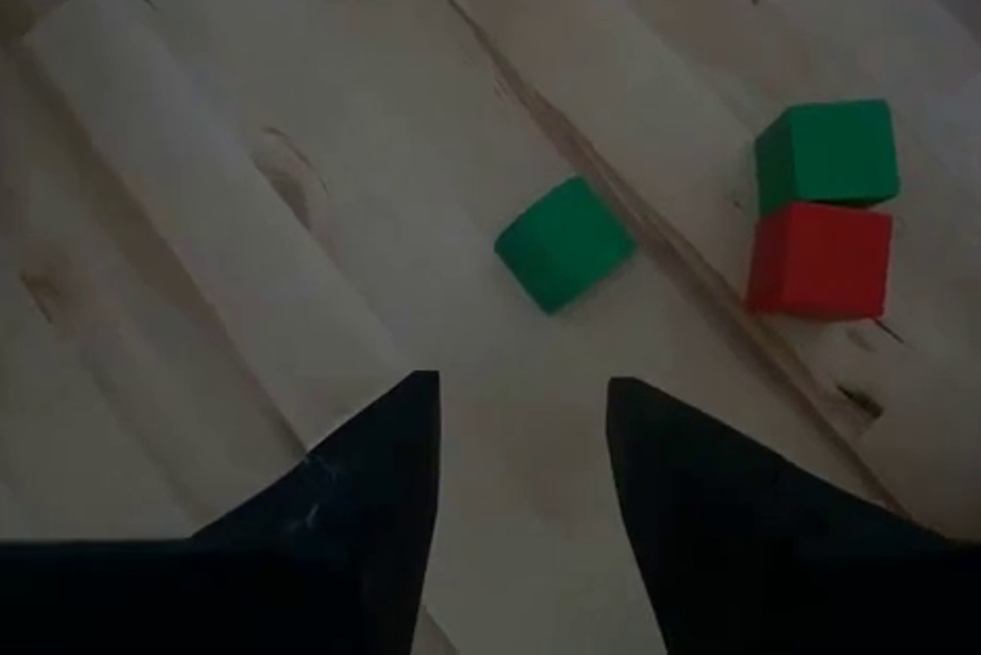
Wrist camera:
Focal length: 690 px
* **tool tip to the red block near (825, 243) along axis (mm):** 93
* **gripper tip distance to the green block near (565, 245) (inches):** 4
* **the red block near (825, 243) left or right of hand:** right
